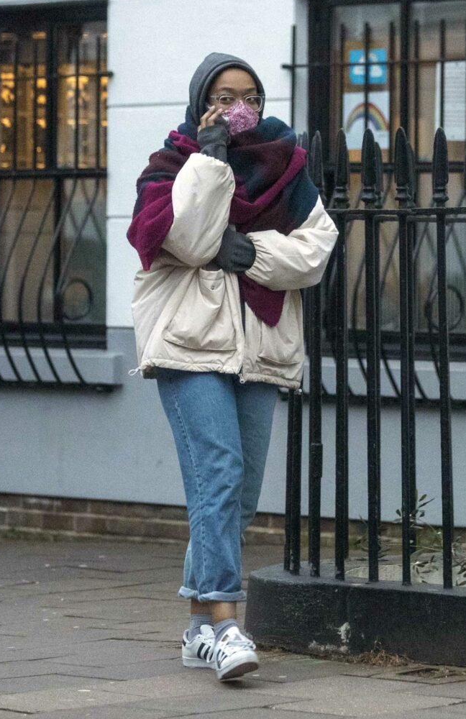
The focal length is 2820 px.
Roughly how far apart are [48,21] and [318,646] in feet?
25.7

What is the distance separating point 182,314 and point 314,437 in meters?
1.17

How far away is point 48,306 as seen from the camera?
16.4 m

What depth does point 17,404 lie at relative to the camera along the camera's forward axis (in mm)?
16042

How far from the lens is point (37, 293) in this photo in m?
16.4

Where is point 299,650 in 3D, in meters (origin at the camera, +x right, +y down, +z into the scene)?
(0.22, 0.95, 9.26)

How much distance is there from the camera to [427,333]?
558 inches

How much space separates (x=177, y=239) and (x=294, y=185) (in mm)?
675

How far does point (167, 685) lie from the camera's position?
8.43 metres

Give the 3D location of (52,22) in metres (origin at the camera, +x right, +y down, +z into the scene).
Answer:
(-1.04, -1.94, 16.27)

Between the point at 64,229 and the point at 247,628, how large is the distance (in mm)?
7010

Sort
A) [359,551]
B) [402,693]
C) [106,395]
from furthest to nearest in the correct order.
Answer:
[106,395]
[359,551]
[402,693]

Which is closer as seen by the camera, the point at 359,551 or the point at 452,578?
the point at 452,578

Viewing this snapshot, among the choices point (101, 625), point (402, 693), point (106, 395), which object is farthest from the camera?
point (106, 395)

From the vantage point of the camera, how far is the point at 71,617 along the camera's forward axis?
434 inches

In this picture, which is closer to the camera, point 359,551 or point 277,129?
point 277,129

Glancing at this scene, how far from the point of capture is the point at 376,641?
8.96 metres

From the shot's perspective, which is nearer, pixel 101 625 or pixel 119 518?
pixel 101 625

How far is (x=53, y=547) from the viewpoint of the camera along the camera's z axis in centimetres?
1529

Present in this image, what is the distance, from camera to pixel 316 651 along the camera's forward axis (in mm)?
9156

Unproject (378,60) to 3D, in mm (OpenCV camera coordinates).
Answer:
(749, -1538, 14533)

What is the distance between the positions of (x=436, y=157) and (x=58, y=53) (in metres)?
7.64

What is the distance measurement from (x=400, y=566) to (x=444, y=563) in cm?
82
